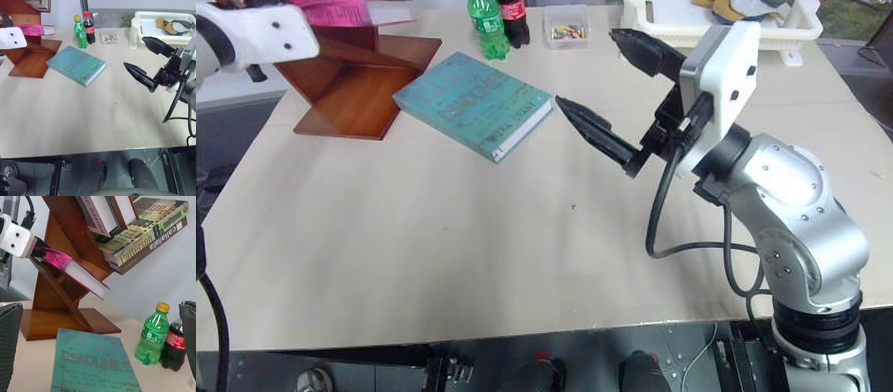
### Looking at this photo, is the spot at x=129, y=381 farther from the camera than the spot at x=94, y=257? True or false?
False

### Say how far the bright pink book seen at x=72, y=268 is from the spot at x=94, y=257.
Somewhere around 17.5 cm.

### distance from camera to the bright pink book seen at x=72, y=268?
Roughly 44.5 cm from the viewpoint.

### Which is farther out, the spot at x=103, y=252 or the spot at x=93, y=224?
The spot at x=103, y=252 is further away.

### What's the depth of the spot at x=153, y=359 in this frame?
I'd estimate 54.5 cm.

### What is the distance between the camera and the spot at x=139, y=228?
Estimated at 55.1 cm.

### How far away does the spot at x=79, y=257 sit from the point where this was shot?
Maybe 71.0 cm.

